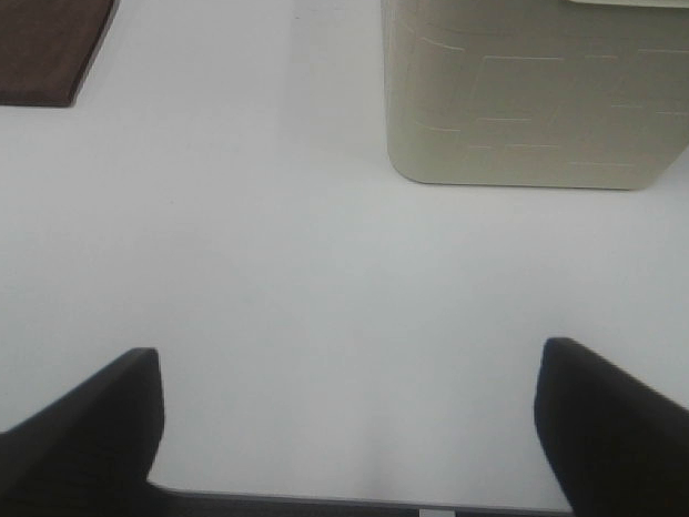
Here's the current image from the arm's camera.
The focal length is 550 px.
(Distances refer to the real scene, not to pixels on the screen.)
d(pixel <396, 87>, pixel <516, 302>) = 6 inches.
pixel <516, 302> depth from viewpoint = 15 inches.
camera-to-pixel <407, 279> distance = 15 inches.
